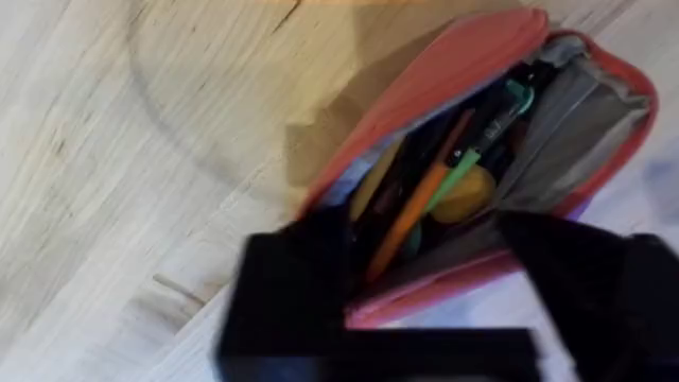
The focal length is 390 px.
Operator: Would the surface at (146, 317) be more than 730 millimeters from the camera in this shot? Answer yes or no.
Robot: No.
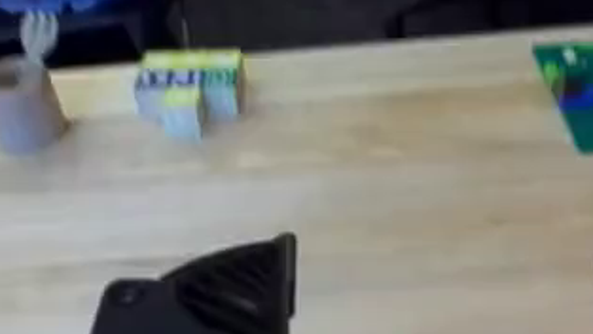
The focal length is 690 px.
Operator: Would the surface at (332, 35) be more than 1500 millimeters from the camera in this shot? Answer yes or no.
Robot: Yes.
